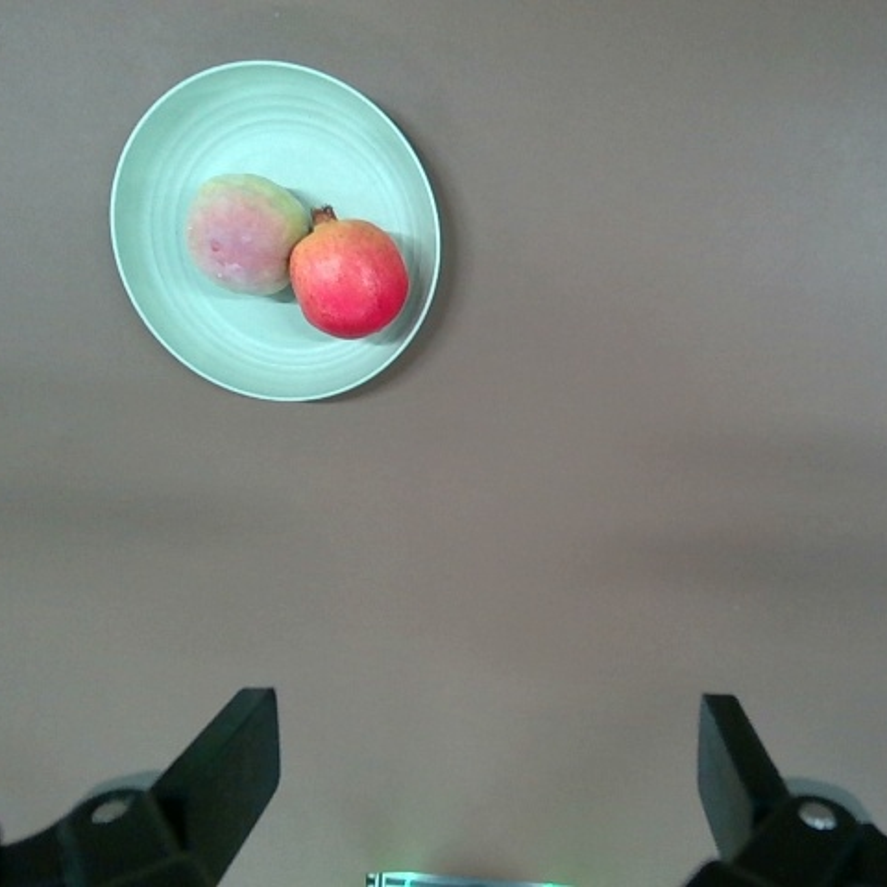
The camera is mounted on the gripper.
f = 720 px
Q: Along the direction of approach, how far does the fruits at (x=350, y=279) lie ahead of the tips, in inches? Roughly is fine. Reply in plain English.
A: In the pointing direction, the distance still to close between the jaws and the fruits at (x=350, y=279) is 12 inches.
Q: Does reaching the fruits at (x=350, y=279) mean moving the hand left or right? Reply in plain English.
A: To reach the fruits at (x=350, y=279), the hand has to go left.
